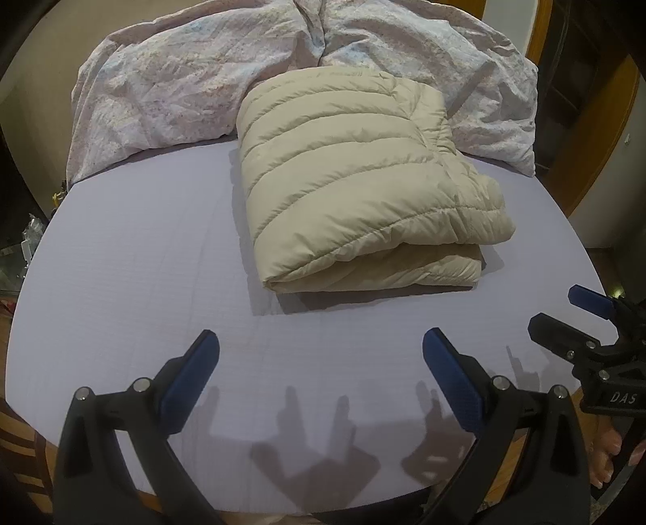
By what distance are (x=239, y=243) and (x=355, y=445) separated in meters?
0.225

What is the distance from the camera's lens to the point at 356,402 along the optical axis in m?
0.178

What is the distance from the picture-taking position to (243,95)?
0.329m

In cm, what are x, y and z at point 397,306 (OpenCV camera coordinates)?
(7.4, 4.2, 23.0)

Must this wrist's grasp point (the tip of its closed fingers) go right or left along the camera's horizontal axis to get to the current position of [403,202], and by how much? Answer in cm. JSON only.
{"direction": "right", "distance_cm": 6.0}

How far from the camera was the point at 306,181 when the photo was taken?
7.30 inches

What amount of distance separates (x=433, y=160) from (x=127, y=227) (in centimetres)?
37.8

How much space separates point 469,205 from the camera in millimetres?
196

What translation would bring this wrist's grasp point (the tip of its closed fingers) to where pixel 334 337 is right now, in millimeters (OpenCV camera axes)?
(11, 30, 79)

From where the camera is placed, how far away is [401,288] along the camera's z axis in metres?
0.242

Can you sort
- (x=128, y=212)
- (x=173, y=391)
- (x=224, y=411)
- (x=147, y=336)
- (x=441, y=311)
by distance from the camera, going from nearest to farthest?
(x=173, y=391) < (x=224, y=411) < (x=147, y=336) < (x=441, y=311) < (x=128, y=212)

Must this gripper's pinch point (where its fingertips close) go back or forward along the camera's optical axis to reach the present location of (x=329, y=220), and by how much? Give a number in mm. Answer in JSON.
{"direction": "forward", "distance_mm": 38}

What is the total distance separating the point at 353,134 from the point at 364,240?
0.359ft

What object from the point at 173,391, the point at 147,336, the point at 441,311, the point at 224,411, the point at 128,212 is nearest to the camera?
the point at 173,391

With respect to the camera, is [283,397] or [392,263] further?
[392,263]

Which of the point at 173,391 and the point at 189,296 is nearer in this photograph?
the point at 173,391

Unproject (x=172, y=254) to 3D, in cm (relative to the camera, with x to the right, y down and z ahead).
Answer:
(-16.7, -1.0, 24.4)

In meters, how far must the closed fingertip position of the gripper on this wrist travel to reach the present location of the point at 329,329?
0.086

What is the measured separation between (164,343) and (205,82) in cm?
39.5

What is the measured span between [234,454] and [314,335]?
0.415 ft

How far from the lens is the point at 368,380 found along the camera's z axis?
0.621ft

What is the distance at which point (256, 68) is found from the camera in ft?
1.006

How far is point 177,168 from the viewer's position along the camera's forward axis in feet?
1.105

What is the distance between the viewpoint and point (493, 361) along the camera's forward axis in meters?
0.199

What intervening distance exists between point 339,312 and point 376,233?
8.7 centimetres

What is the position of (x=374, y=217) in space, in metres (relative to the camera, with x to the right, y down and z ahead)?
(0.037, -0.032, 0.167)

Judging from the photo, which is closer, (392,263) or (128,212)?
(392,263)
